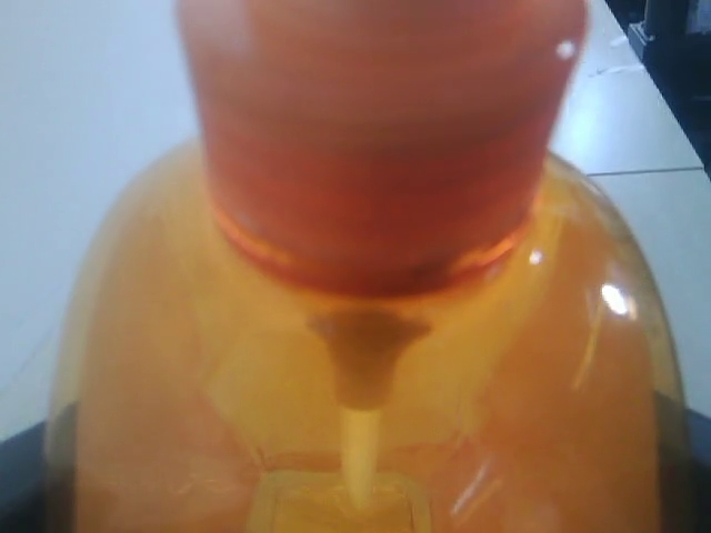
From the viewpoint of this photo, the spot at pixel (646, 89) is 86.0 cm away.
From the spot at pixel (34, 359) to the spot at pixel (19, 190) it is 17.7 cm.
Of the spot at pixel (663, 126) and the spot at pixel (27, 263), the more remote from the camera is the spot at pixel (663, 126).
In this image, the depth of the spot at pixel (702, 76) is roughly 87.7 cm.
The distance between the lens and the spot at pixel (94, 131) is 65.5 cm.
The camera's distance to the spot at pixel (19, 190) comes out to 57.9 cm.
